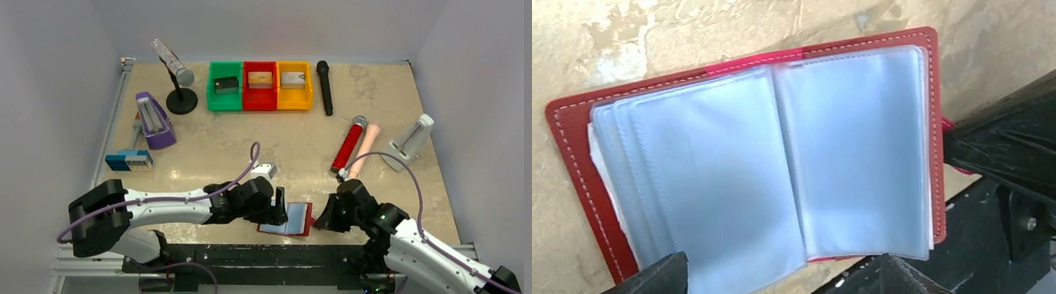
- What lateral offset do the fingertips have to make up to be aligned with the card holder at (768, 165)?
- left: 7 mm
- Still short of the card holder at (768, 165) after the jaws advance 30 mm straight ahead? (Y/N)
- Y
